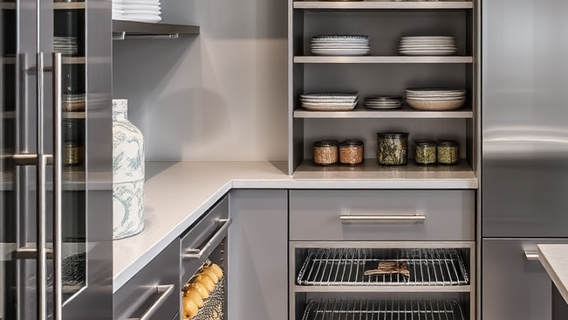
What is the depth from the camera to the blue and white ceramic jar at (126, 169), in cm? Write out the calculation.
Edges: (126, 100), (126, 237)
Actual size across the view ≈ 33.1 cm
Size in the image = 237 − 100 = 137 px
Focal length ≈ 790 px
Depth = focal length × actual size / size in the image = 790 × 33.1 / 137 = 190.9 cm
